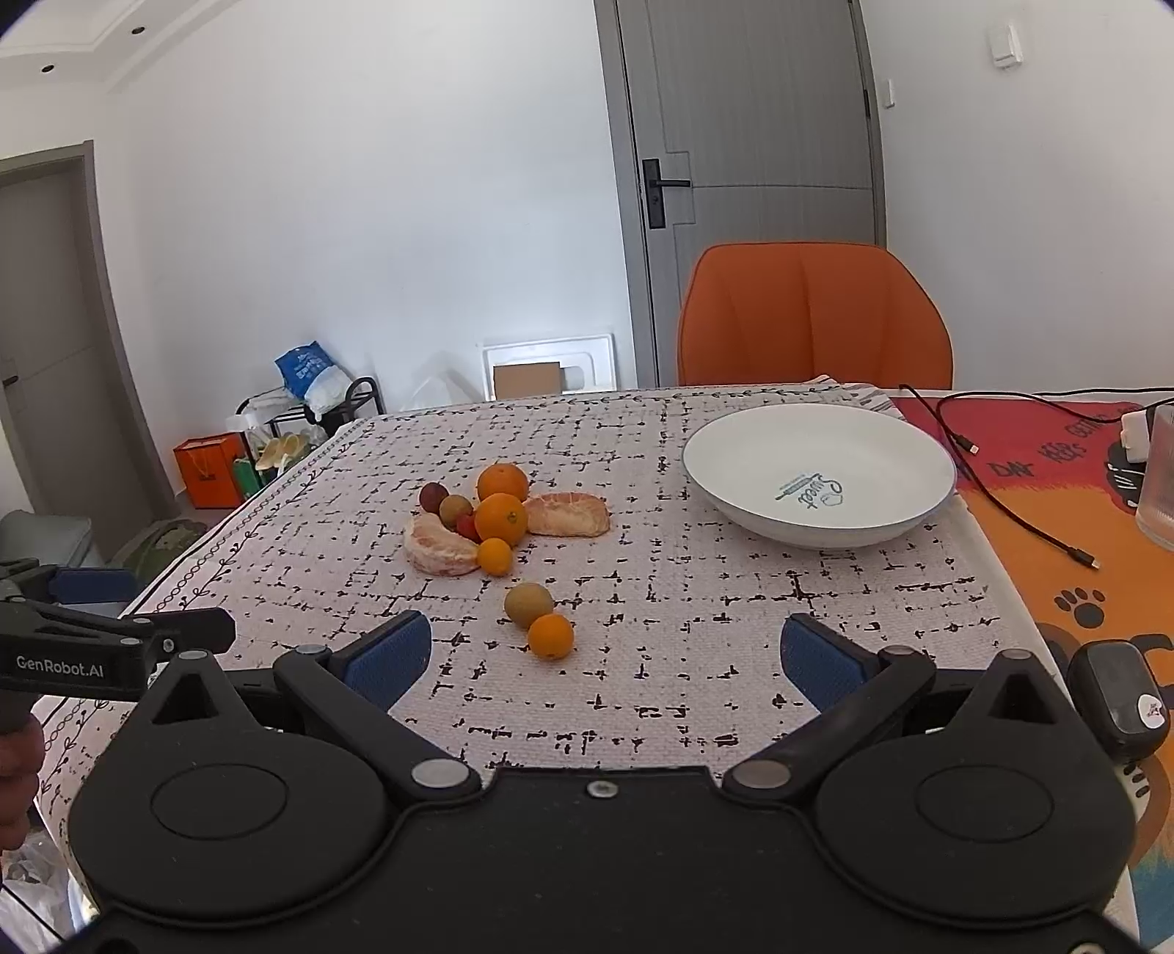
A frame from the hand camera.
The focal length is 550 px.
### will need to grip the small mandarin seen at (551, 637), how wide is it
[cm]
2.5 cm

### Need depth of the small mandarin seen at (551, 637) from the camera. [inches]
It's roughly 10.9 in from the lens.

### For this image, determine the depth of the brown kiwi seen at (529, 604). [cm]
Depth: 30.2 cm.

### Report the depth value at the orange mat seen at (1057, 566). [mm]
I'd estimate 282 mm.

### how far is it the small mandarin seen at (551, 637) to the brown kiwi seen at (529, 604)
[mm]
It comes to 31 mm.

